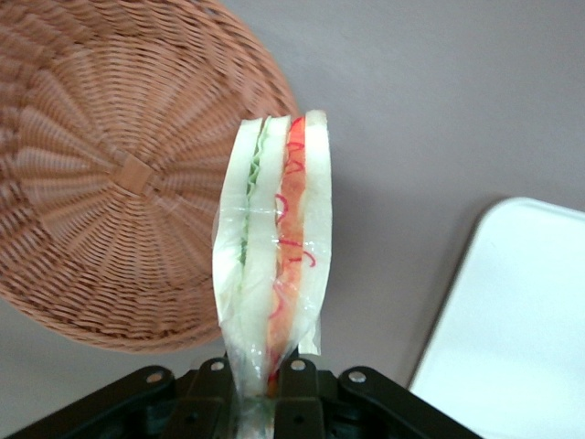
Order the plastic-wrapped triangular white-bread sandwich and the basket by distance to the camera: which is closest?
plastic-wrapped triangular white-bread sandwich

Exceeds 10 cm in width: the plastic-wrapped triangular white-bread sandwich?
No.

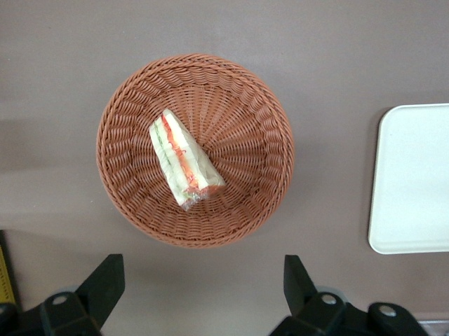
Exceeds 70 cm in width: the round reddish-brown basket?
No.

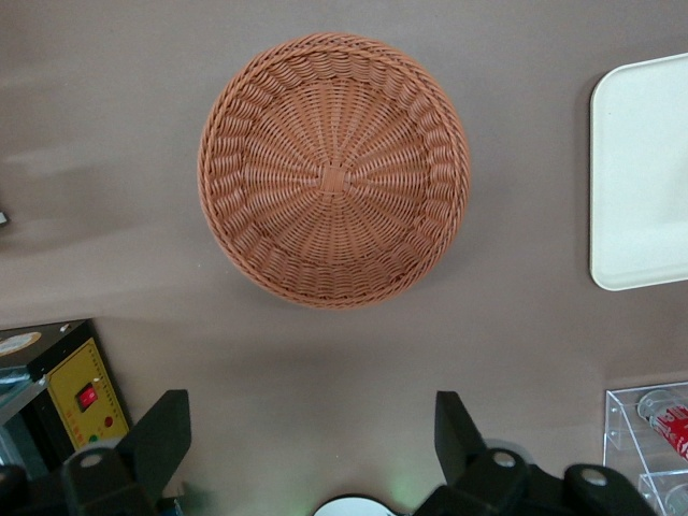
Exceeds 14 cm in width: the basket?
Yes.

